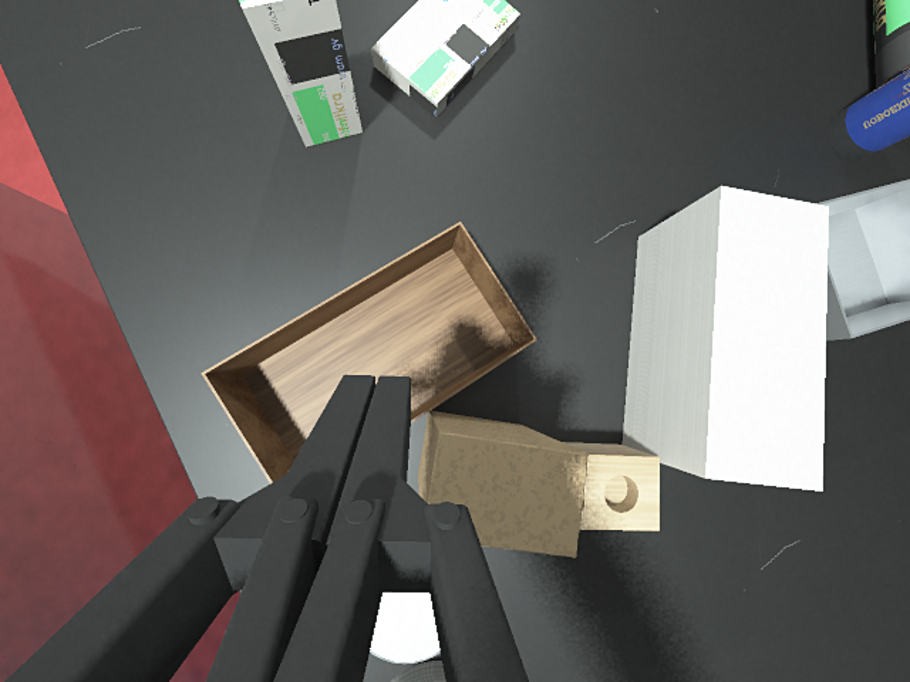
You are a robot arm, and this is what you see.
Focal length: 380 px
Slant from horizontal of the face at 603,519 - 0°
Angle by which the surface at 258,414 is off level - 89°
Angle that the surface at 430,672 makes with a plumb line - 0°
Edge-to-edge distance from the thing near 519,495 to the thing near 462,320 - 0.004 meters
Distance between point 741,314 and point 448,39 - 0.304 meters
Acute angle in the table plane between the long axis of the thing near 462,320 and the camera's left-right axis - 33°
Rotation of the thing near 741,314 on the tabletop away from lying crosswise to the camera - 83°
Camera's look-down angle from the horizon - 82°
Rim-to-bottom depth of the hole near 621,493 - 0.013 meters
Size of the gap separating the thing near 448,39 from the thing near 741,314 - 0.199 meters
